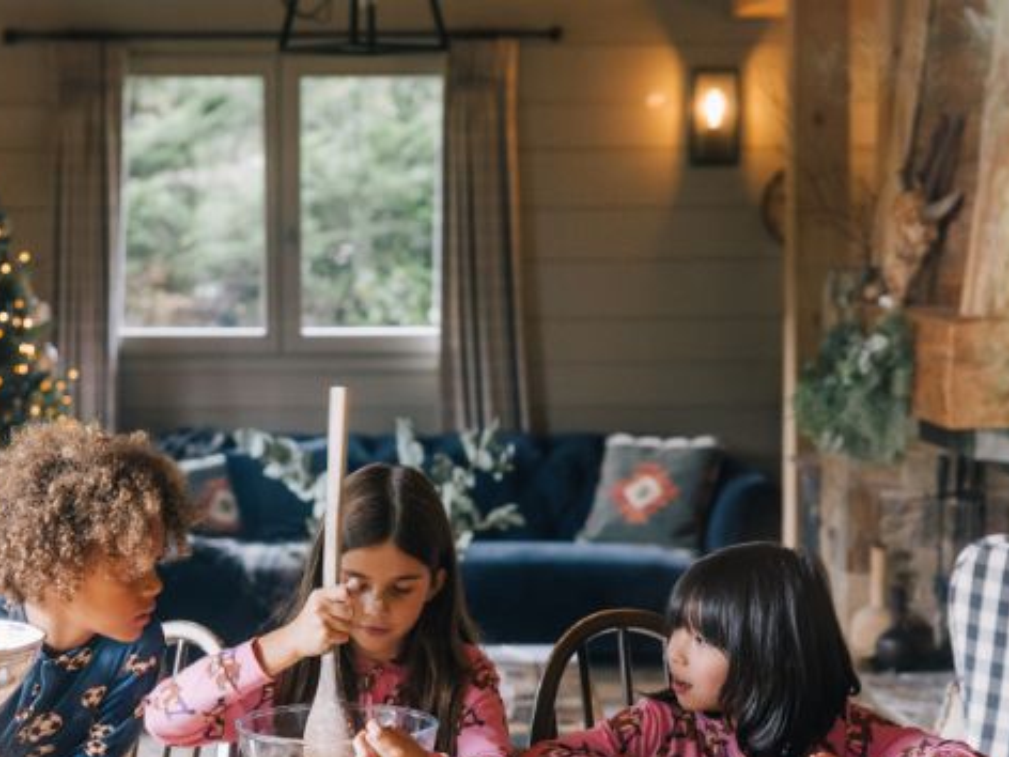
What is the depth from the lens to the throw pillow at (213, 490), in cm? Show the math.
Opposite edges: (201, 456), (220, 535)
Actual span parallel to the image plane: about 25.8 cm
Span in pixels = sqrt((220 - 201)^2 + (535 - 456)^2) = 81 px
Focal length: about 1970 px
Distance from the camera = focal length * actual span / span in pixels = 1970 * 25.8 / 81 = 627.5 cm
